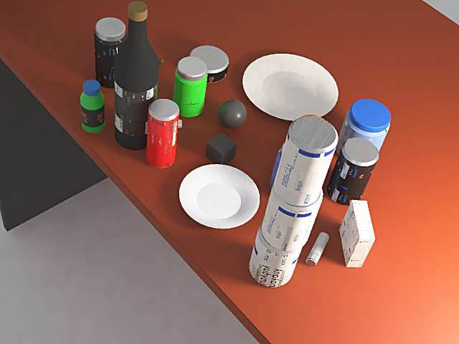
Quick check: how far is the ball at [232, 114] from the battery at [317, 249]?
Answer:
About 32 centimetres.
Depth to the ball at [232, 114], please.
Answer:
133 centimetres or so.
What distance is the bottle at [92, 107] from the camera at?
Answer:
Estimated at 127 centimetres.
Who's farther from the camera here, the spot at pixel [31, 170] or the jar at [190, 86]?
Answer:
The spot at pixel [31, 170] is the farther one.
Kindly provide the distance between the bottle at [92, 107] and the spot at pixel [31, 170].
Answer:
Roughly 82 centimetres.
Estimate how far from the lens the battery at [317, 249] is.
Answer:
It's roughly 119 centimetres from the lens.
